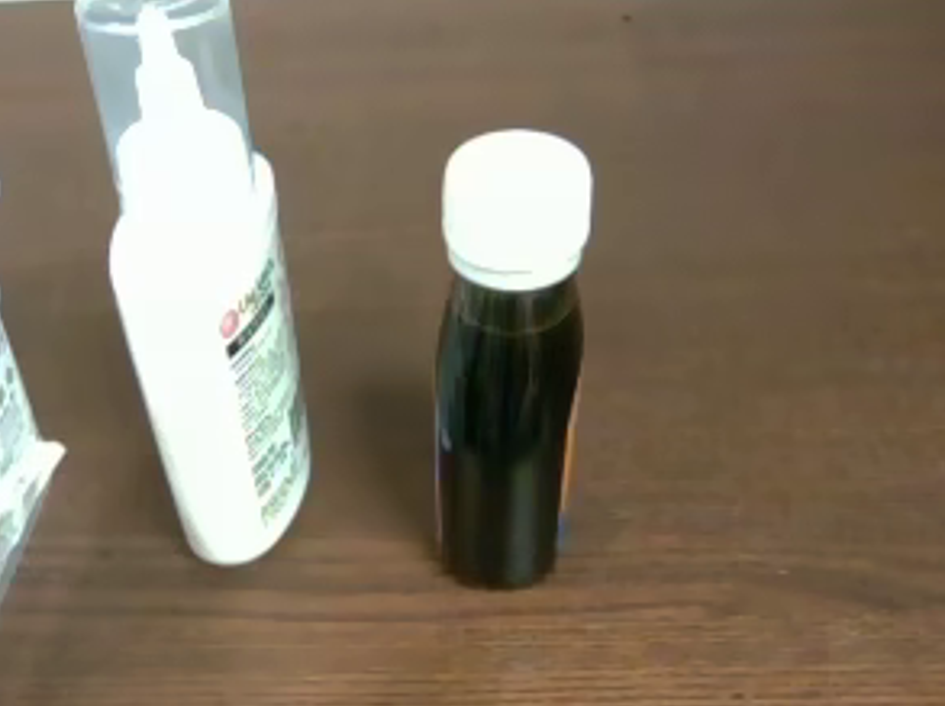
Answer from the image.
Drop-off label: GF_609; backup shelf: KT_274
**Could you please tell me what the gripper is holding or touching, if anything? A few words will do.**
Nothing that can be seen

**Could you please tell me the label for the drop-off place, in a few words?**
GF_609

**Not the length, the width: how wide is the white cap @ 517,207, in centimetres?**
Around 2.9 centimeters

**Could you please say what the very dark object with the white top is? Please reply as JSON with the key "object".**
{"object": "bottle"}

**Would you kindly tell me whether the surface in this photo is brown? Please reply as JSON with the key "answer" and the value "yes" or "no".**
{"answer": "yes"}

